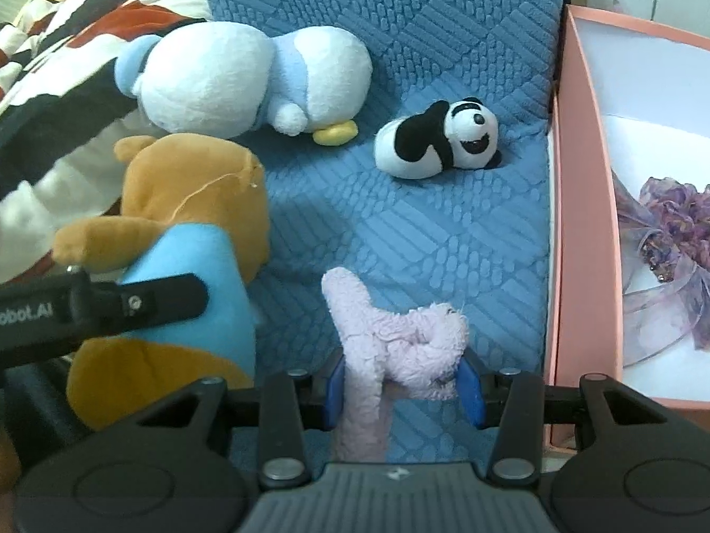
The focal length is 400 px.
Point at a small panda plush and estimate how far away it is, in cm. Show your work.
Location: (450, 136)
Edges: (374, 148), (497, 129)
Apparent span = √((497 - 374)² + (148 - 129)²) = 124 px
Real span ≈ 9.6 cm
Depth = focal length × real span / apparent span = 400 × 9.6 / 124 = 31.0 cm
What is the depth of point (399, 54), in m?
0.32
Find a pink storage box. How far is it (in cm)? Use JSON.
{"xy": [656, 100], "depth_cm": 30.3}
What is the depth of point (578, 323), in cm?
16.4
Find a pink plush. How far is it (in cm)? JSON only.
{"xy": [394, 355], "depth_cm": 12.7}
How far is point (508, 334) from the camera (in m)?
0.24
